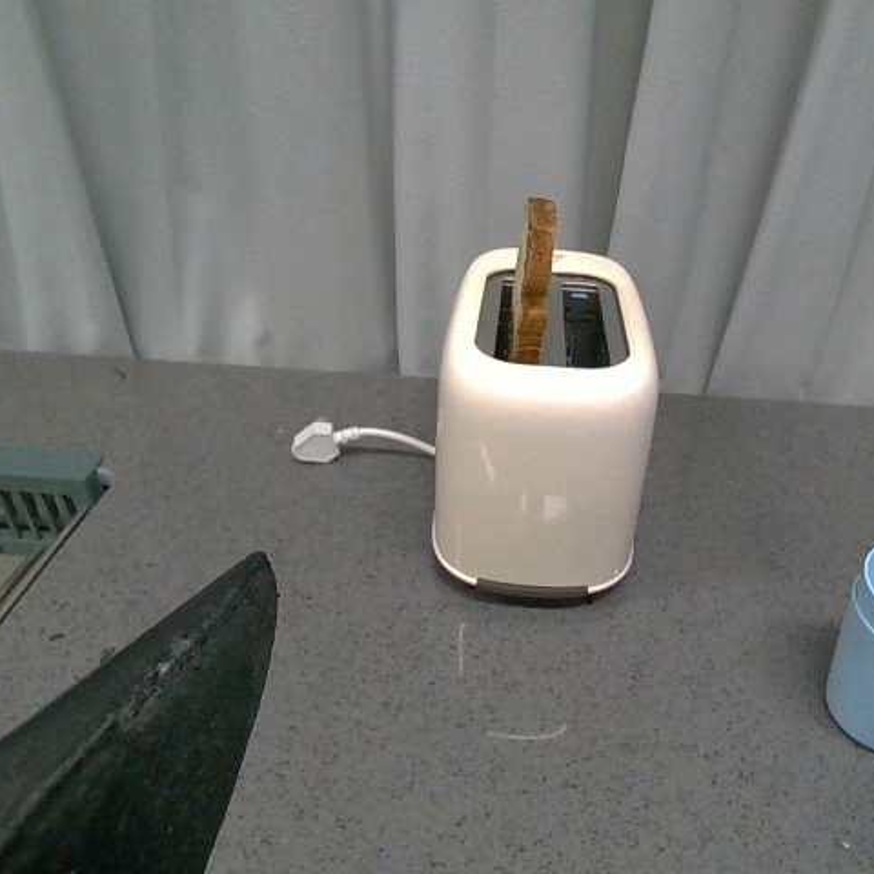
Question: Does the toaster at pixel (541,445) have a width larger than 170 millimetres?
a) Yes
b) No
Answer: b)

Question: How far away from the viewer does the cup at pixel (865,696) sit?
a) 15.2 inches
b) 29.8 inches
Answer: a)

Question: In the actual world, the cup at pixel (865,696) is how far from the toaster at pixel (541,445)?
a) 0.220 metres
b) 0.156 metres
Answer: a)

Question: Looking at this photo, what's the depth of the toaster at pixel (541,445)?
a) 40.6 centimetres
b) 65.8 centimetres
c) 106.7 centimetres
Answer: a)

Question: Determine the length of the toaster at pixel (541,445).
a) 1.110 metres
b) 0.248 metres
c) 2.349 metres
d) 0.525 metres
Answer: b)

